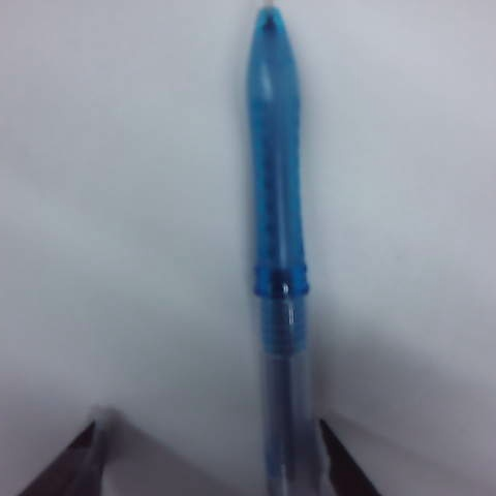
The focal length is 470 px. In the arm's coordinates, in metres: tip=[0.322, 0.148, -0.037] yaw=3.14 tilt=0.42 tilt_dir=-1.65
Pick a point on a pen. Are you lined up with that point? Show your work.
Pen: pixel (280, 259)
Where the gripper would land: (204, 409)
Gap right in the image ≈ 0.015 m
Gap up in the image ≈ 0.035 m
Image right, in the arm's axes = (cos(yaw), sin(yaw)) = (cos(3.14), sin(3.14)) = (-1.000, 0.002)
Image up, in the arm's axes = (-sin(yaw), cos(yaw)) = (-0.002, -1.000)
Move = gap right · image right + gap up · image up = 0.015 · (-1.000, 0.002) + 0.035 · (-0.002, -1.000) = (-0.015, -0.035) m
New position = tip + move = (0.322, 0.148) + (-0.015, -0.035) = (0.307, 0.113) m
Length of the move = √((-0.015)² + (-0.035)²) = 0.038 m
Lined up (within 0.02 m)? 0.038 ≥ 0.02, so no
